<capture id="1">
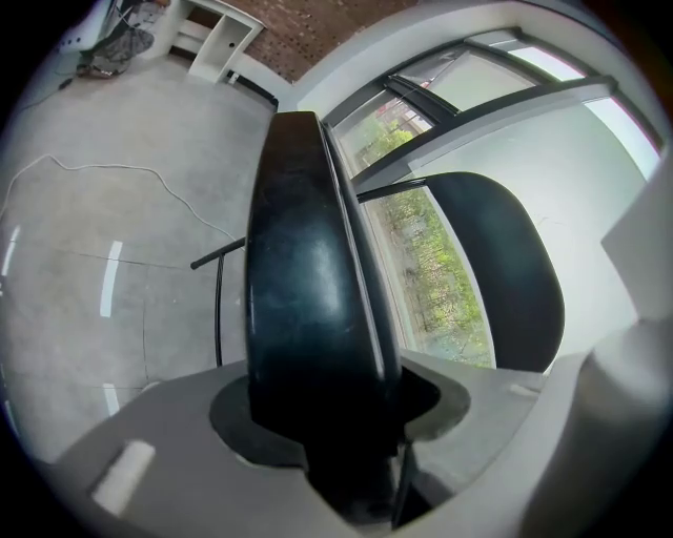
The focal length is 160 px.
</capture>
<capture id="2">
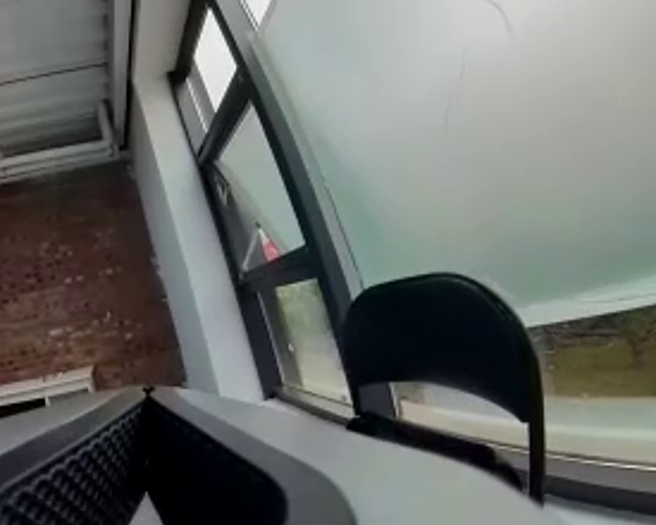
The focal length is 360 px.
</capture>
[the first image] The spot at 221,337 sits four hundred eighty-three millimetres from the camera.
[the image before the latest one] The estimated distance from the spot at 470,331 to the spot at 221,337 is nine hundred thirty-four millimetres.
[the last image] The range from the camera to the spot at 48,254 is two thousand three hundred twenty-nine millimetres.
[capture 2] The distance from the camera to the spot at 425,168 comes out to nine hundred seventy-five millimetres.
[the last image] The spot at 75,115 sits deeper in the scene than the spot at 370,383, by one thousand five hundred seven millimetres.
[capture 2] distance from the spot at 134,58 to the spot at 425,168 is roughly one thousand eight hundred twenty-six millimetres
